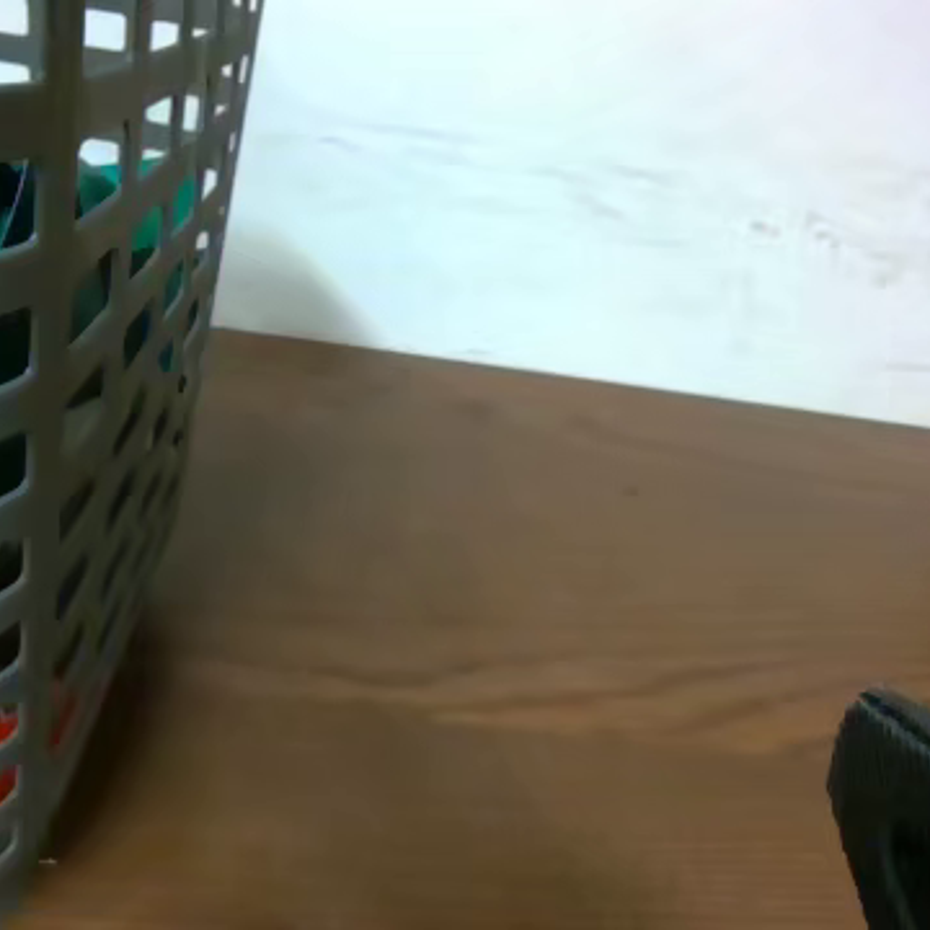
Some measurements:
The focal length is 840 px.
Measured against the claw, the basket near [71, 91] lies left.
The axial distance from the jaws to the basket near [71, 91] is 0.06 metres.
